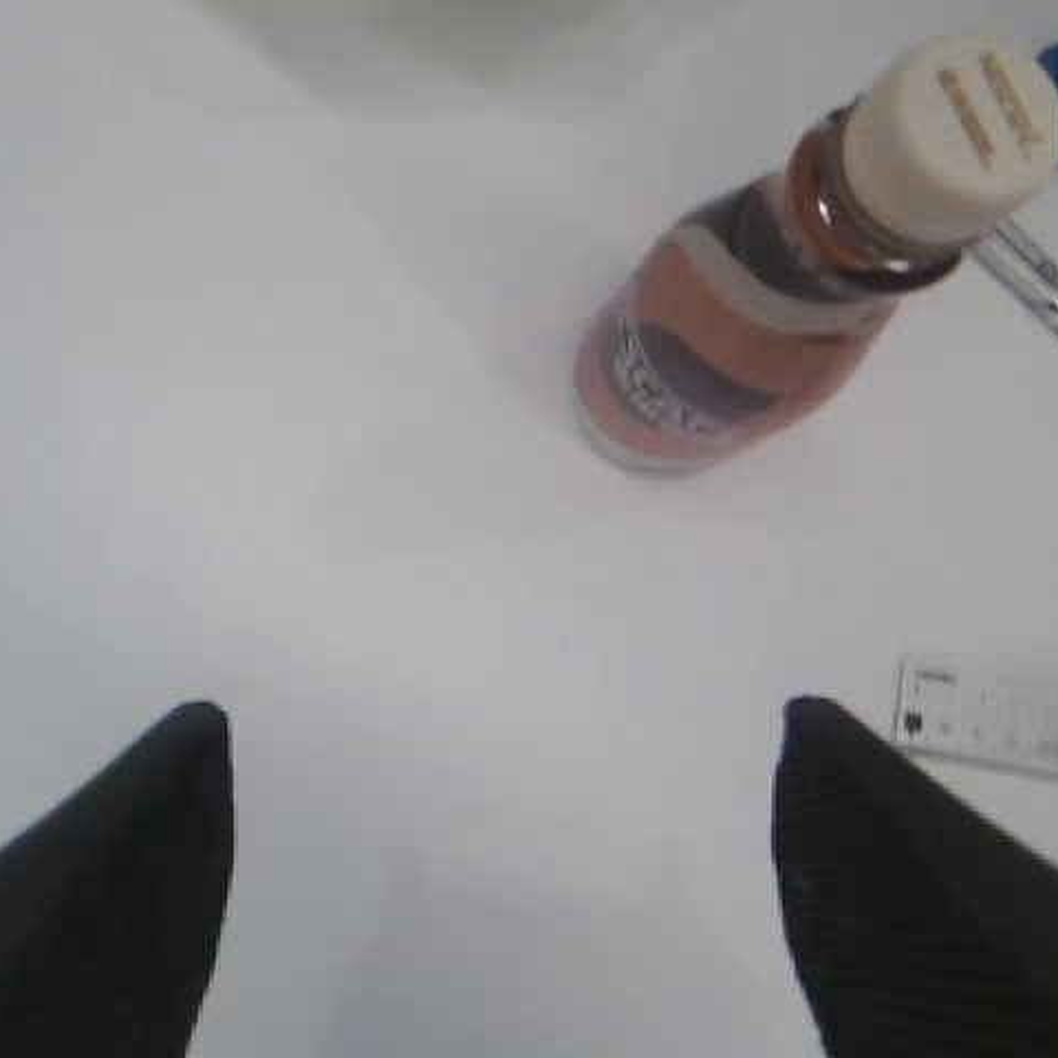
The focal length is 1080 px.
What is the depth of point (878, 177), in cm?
17.7
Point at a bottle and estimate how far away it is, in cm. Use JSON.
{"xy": [761, 298], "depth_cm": 21.6}
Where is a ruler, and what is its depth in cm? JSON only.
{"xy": [962, 710], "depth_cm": 32.8}
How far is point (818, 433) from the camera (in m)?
0.337
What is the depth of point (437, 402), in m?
0.319
